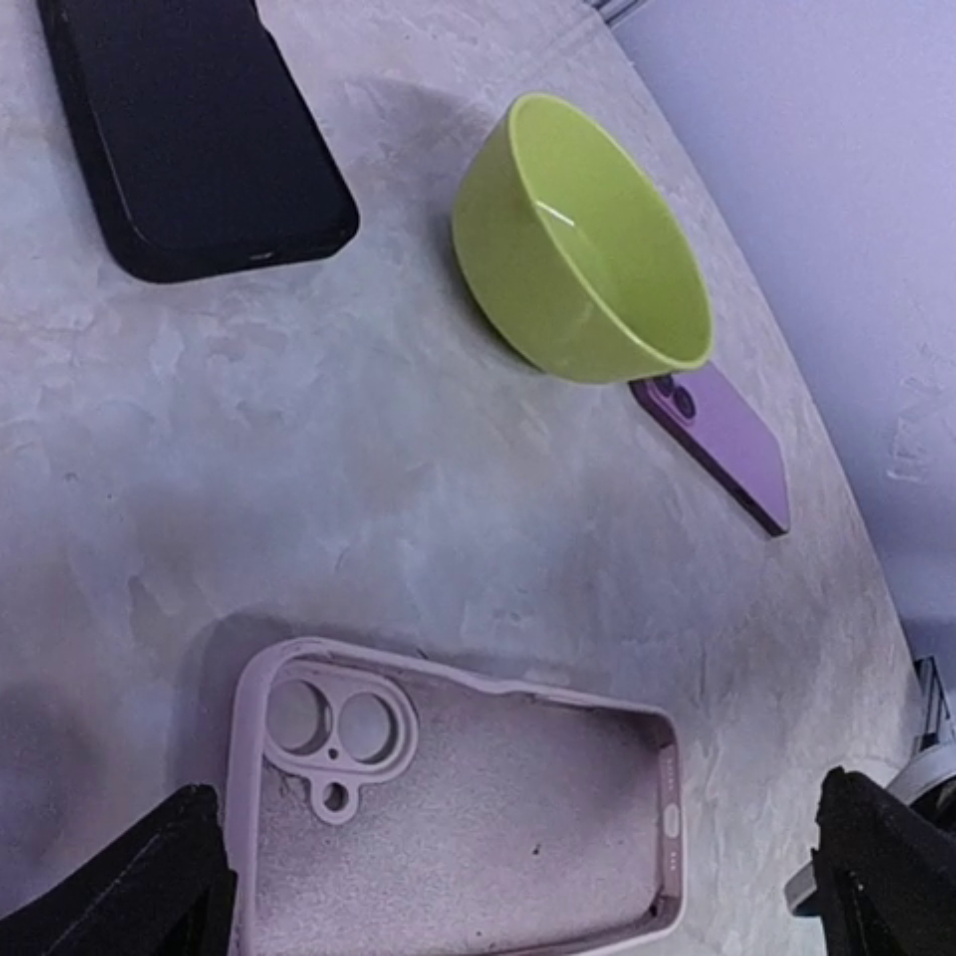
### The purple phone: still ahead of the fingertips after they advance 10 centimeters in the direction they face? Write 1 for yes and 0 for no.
1

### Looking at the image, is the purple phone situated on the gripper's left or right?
right

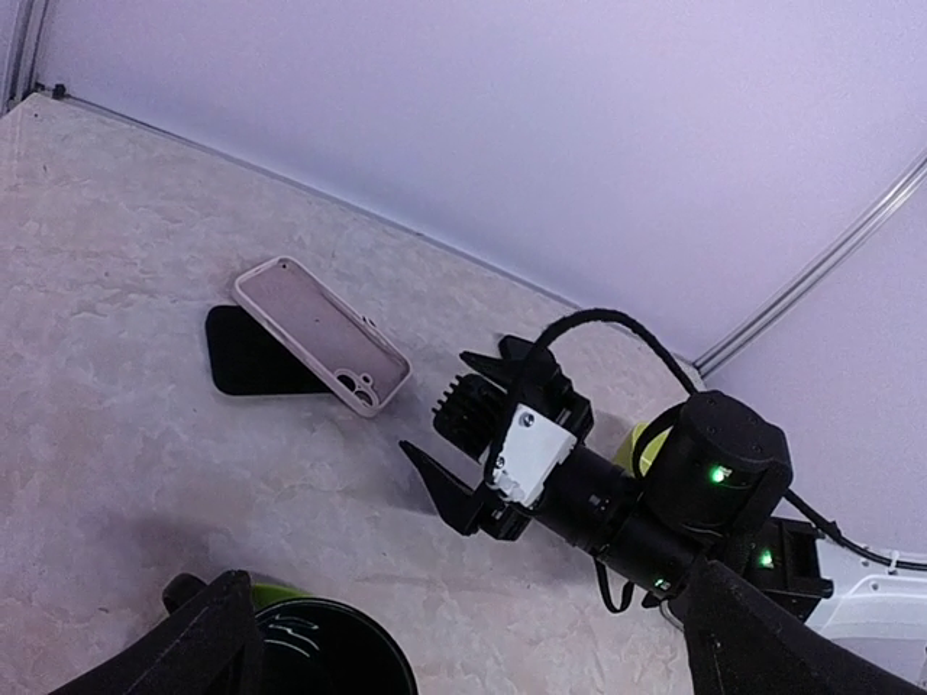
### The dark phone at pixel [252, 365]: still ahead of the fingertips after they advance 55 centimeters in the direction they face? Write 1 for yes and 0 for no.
0

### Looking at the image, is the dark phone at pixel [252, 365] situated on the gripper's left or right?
left

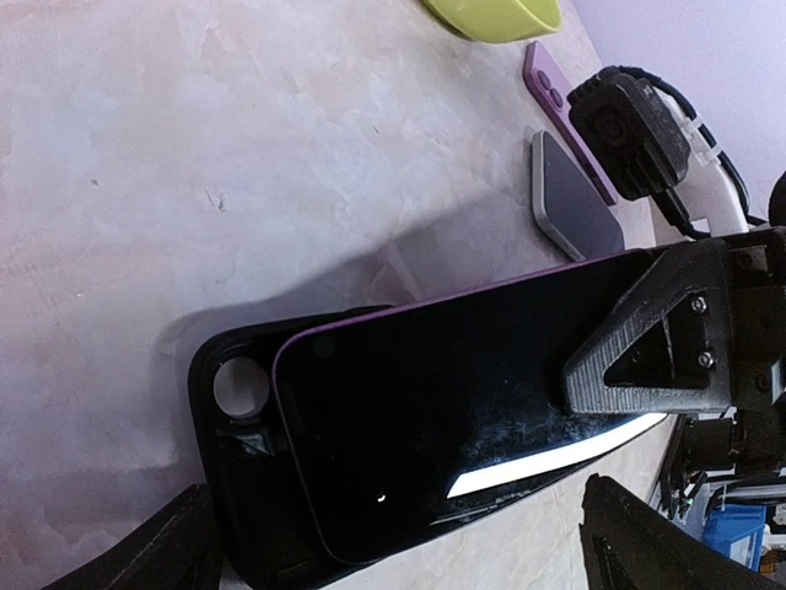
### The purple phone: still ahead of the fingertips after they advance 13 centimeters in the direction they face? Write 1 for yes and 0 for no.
1

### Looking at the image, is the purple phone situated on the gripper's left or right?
right

